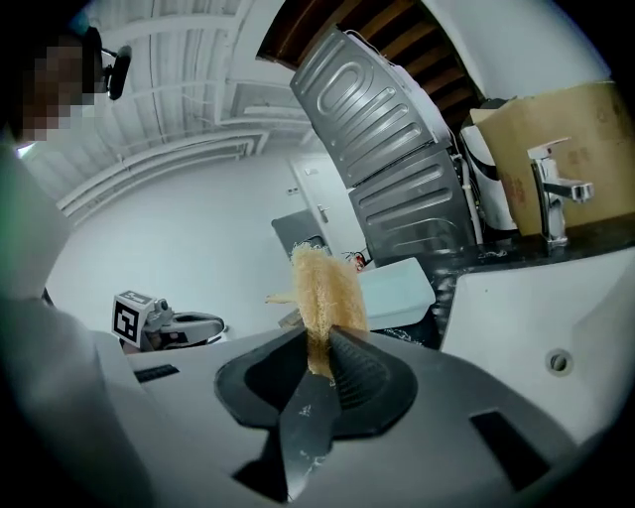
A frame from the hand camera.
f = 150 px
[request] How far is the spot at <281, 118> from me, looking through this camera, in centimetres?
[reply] 154.4 centimetres.
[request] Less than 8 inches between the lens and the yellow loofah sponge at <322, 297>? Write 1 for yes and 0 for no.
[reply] 1
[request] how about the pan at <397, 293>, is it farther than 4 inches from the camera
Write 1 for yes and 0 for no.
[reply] 1
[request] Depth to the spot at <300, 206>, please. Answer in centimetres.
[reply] 229.4 centimetres.
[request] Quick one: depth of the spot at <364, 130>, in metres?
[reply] 0.542 metres.
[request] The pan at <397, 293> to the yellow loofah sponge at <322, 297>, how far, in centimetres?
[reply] 22.1 centimetres.
